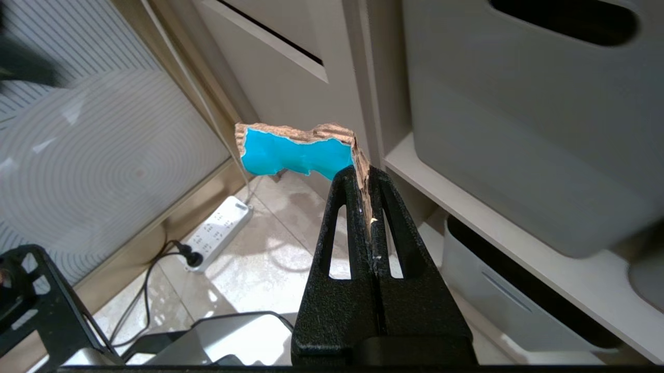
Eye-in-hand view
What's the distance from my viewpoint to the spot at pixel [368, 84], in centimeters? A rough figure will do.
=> about 34 cm
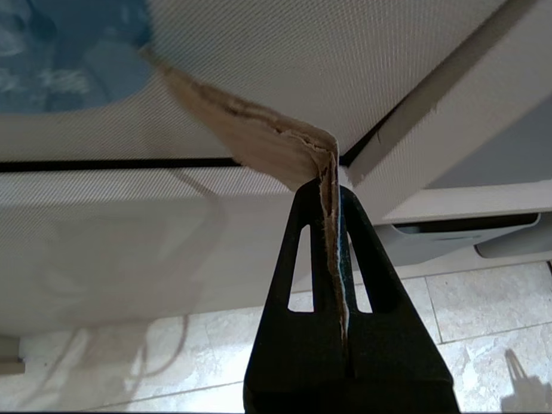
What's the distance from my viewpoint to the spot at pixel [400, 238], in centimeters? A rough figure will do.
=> about 53 cm
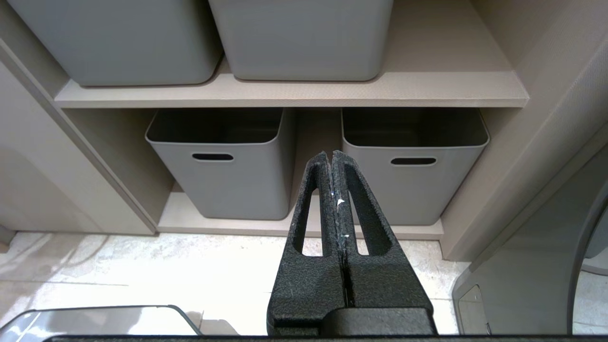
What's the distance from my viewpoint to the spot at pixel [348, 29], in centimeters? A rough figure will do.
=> about 40 cm
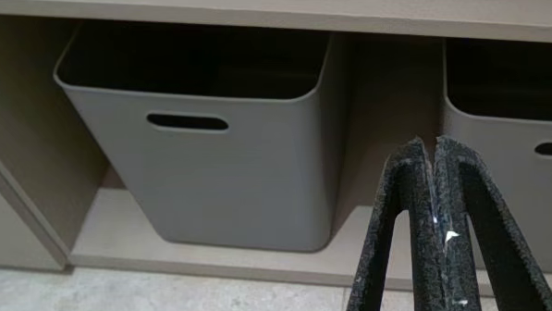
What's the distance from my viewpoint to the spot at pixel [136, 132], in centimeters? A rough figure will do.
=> about 64 cm
